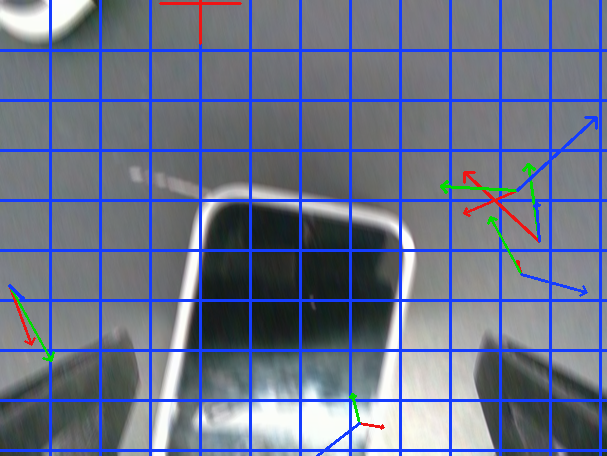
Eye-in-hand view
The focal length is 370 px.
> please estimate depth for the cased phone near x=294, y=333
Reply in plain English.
As far as I can tell, the cased phone near x=294, y=333 is 5.0 in from the camera.
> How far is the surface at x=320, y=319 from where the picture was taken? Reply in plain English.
The image puts the surface at x=320, y=319 at a depth of 5.1 in.
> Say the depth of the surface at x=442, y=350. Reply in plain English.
As far as I can tell, the surface at x=442, y=350 is 5.7 in from the camera.
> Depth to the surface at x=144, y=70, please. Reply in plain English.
The surface at x=144, y=70 sits 5.1 in from the camera.
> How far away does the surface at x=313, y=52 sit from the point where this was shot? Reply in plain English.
The distance from the camera to the surface at x=313, y=52 is 5.4 in.
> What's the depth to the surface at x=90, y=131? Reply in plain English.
From where the picture was taken, the surface at x=90, y=131 is about 5.1 in away.
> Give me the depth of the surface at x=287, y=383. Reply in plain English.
The z-distance from the camera to the surface at x=287, y=383 is 5.0 in.
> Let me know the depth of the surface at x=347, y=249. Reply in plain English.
The range from the camera to the surface at x=347, y=249 is 5.1 in.
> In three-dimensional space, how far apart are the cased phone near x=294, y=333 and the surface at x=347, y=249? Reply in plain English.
The cased phone near x=294, y=333 and the surface at x=347, y=249 are 1.3 in apart.
